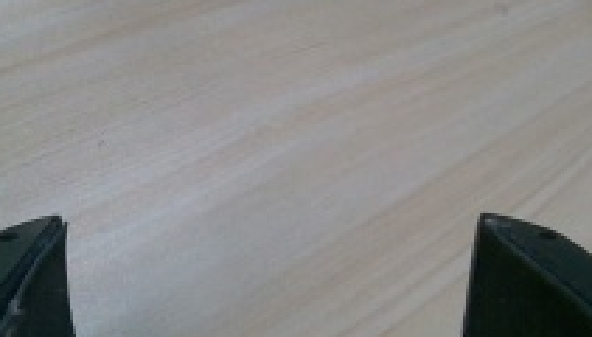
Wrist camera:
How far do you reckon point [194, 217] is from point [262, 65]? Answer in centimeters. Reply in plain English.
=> It's about 5.9 cm.
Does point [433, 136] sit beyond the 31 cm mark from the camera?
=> no
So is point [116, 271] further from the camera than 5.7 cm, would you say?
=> yes
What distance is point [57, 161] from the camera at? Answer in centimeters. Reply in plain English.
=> About 14.9 cm.
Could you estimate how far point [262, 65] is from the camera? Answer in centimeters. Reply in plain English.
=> Roughly 19.3 cm from the viewpoint.
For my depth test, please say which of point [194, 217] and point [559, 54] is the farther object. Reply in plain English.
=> Point [559, 54], I'd say.
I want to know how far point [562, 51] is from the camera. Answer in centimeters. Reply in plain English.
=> 25.9 cm from the camera.
